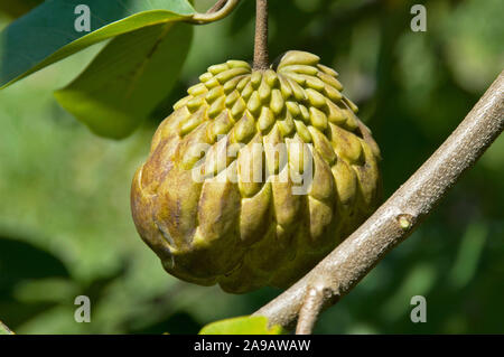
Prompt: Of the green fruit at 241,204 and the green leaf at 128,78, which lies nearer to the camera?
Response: the green fruit

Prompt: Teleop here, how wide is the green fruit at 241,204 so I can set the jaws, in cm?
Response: 8.0 centimeters

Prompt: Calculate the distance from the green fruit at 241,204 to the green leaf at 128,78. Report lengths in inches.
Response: 4.5 inches

